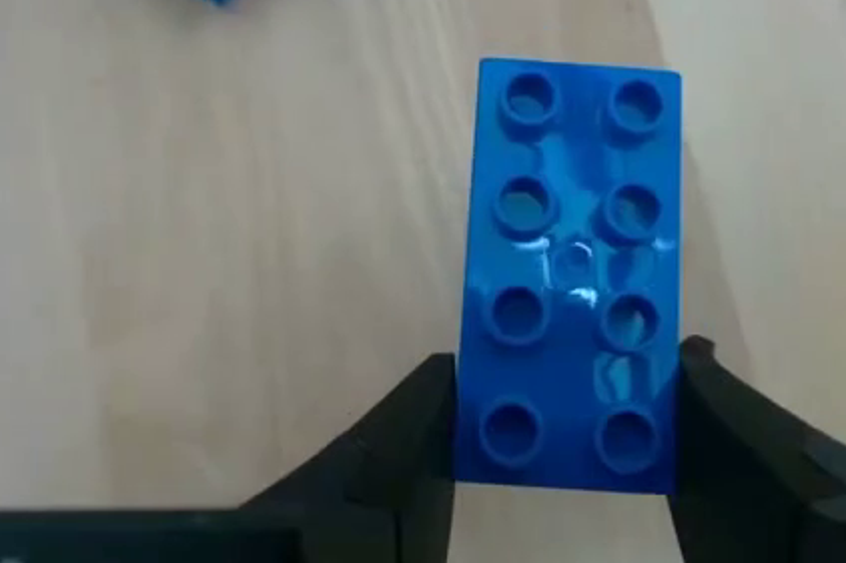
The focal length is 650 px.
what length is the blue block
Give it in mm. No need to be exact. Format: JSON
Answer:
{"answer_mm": 61}
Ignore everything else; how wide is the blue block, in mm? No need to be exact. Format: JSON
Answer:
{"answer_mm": 31}
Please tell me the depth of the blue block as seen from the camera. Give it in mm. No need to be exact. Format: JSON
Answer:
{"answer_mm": 92}
